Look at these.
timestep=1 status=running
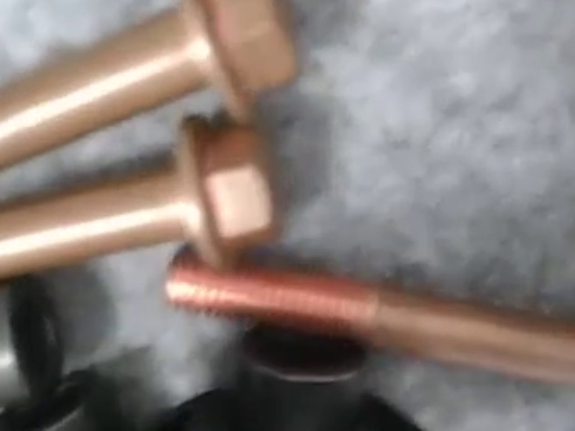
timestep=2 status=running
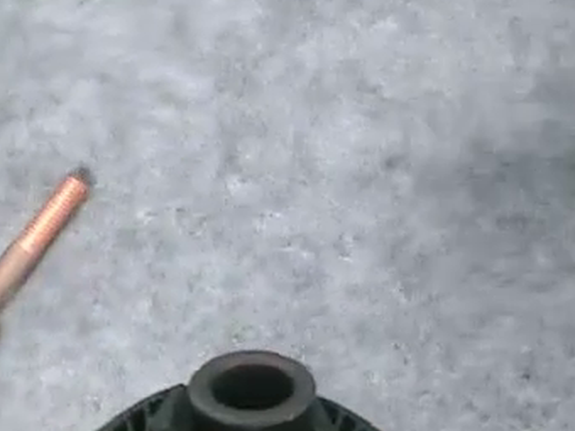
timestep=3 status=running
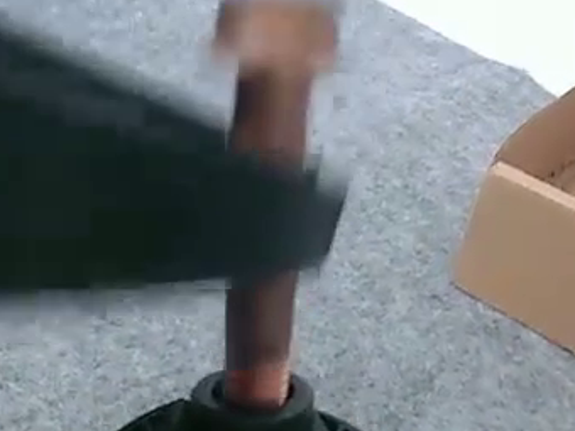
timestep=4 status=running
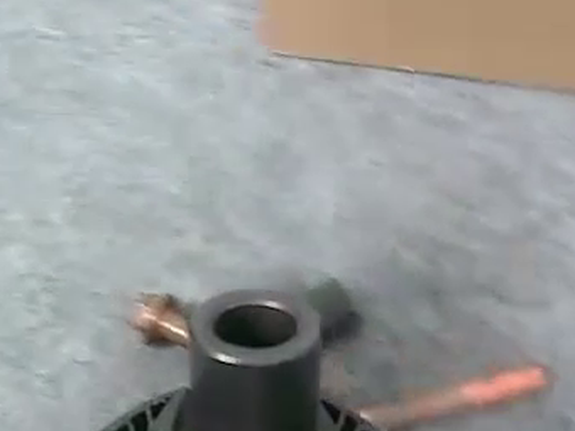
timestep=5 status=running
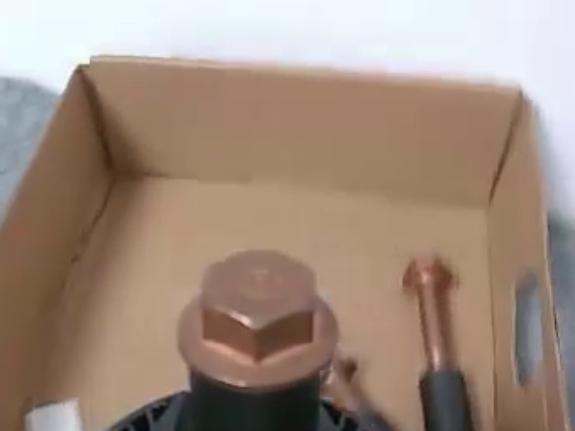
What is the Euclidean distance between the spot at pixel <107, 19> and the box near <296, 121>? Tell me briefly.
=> About 108 millimeters.
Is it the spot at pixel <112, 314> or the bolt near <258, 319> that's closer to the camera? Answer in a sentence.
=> The bolt near <258, 319> is the nearer one.
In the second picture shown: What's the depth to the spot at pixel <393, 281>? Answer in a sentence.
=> I'd estimate 248 millimeters.
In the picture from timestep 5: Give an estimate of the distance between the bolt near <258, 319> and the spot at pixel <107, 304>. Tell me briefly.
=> Best guess: 244 millimeters.
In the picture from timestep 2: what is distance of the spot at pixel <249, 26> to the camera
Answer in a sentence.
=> It's roughly 263 millimeters from the lens.
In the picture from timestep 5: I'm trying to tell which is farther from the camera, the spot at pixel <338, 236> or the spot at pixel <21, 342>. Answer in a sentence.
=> The spot at pixel <338, 236> sits farther back.
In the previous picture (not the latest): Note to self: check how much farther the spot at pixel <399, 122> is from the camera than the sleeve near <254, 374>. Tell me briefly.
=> By about 214 millimeters.
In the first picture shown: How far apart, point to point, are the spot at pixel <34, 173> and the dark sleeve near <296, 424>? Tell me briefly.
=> 50 millimeters
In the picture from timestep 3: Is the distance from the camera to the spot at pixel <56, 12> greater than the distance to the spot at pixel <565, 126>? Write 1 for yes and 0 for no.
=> 1
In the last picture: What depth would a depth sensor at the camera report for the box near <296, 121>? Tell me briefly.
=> Roughly 345 millimeters from the viewpoint.
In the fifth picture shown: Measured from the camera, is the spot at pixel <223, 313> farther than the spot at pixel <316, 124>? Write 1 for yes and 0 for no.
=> 0
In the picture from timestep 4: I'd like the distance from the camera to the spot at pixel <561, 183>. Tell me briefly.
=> Estimated at 295 millimeters.
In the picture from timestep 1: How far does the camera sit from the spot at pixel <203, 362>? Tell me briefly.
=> Roughly 116 millimeters from the viewpoint.
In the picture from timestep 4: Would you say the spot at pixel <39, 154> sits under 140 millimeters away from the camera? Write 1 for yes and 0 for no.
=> 0
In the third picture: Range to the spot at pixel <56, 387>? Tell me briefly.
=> Estimated at 285 millimeters.
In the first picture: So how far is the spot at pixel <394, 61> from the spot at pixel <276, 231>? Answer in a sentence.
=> It's about 28 millimeters.
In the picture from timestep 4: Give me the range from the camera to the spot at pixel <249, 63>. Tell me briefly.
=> Roughly 350 millimeters.
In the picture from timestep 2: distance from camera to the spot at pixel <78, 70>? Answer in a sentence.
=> It's about 266 millimeters away.
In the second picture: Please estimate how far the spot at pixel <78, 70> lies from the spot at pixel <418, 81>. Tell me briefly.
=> Estimated: 114 millimeters.
